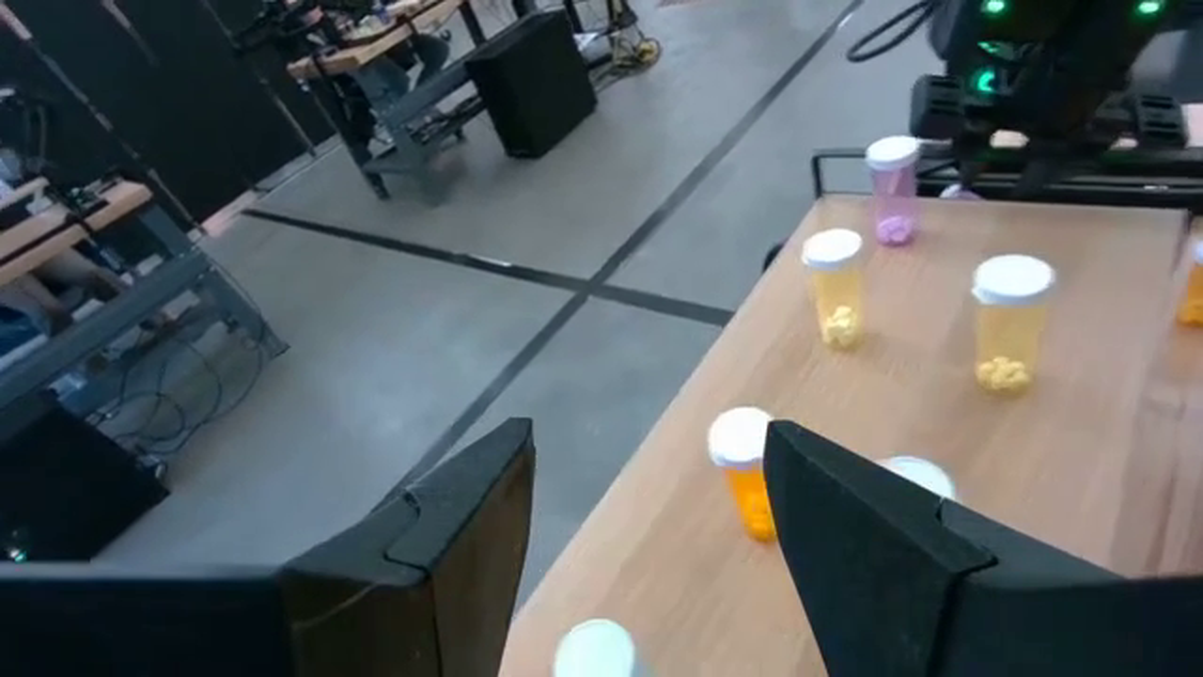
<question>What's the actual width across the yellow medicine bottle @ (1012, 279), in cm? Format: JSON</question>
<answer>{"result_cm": 2.6}</answer>
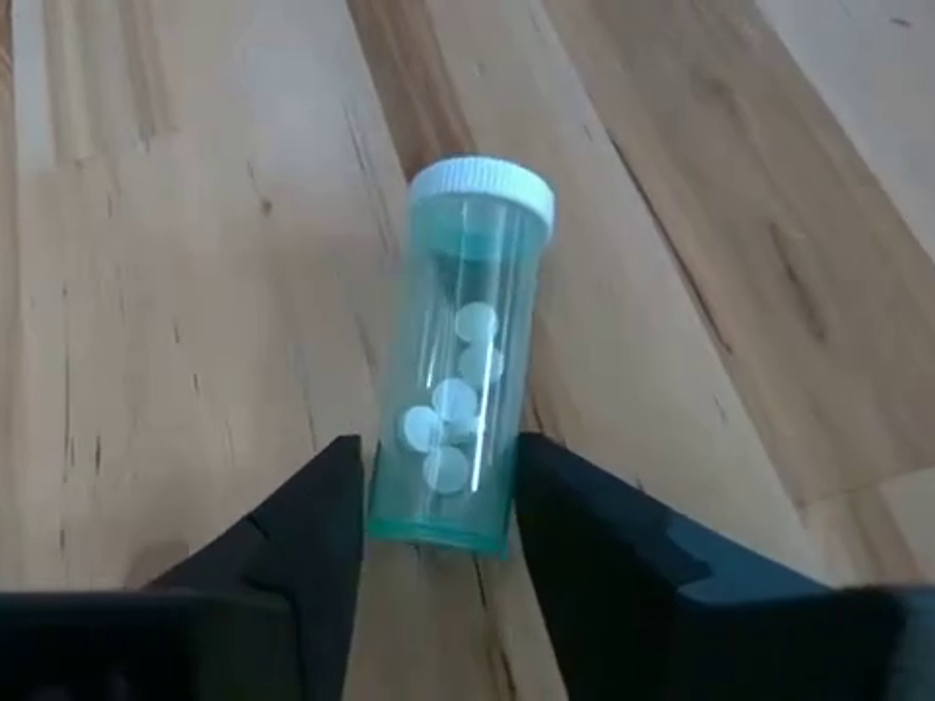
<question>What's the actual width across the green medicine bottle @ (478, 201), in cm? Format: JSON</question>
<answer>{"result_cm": 2.2}</answer>
